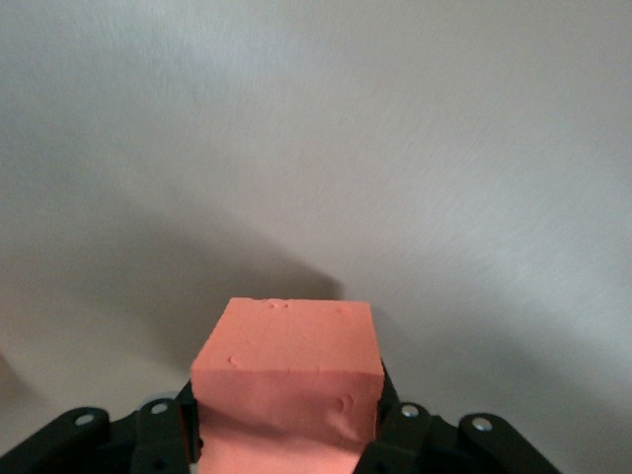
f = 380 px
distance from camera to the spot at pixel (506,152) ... 18 cm
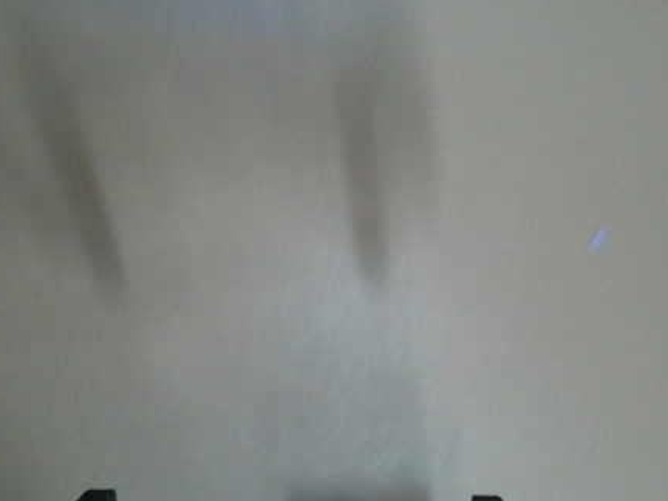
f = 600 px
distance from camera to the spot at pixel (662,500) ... 26 cm
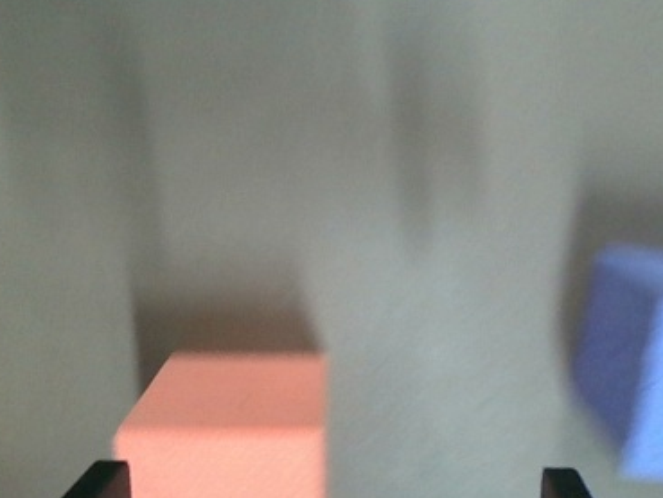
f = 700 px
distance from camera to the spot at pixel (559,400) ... 26 cm
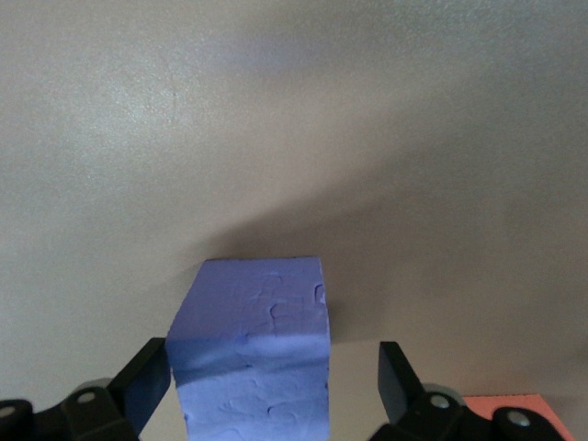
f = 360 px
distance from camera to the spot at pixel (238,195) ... 17 cm
